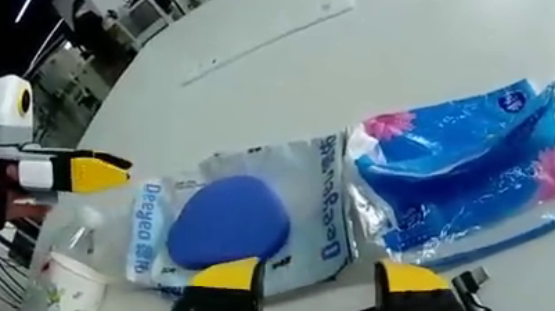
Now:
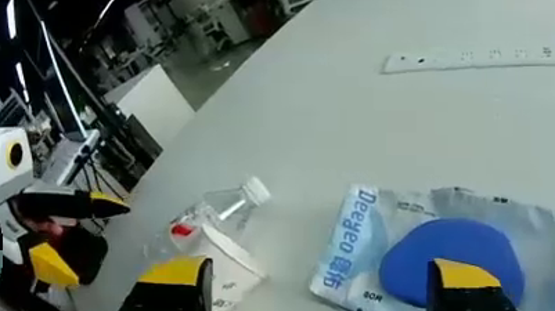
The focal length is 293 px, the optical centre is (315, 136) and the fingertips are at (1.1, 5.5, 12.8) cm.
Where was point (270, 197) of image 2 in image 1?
[102, 217]
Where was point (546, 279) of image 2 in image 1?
[311, 208]
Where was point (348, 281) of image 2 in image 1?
[150, 263]
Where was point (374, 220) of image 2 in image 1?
[162, 206]
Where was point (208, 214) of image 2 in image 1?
[58, 245]
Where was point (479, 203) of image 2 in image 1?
[237, 160]
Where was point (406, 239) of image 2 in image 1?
[183, 213]
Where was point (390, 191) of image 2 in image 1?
[169, 177]
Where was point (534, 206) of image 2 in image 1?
[287, 143]
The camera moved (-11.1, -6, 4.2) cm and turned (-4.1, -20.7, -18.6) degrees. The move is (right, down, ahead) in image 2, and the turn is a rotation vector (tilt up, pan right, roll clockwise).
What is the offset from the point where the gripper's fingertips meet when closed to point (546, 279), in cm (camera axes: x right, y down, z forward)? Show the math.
In image 1: (311, 208)
Lens distortion: too large to triangulate
Depth by eye: about 13.7 cm
Right of the camera: about 16.0 cm
Down from the camera: about 10.0 cm
Offset = (right, down, depth) - fingertips = (16.0, 10.0, 13.7) - (1.1, 5.5, 12.8) = (14.9, 4.5, 0.9) cm
Between the fingers? no
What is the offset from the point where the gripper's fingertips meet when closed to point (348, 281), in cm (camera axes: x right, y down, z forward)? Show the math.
In image 1: (150, 263)
Lens distortion: too large to triangulate
Depth by eye: about 21.3 cm
Right of the camera: about 2.6 cm
Down from the camera: about 11.7 cm
Offset = (right, down, depth) - fingertips = (2.6, 11.7, 21.3) - (1.1, 5.5, 12.8) = (1.5, 6.2, 8.5) cm
Between the fingers? no
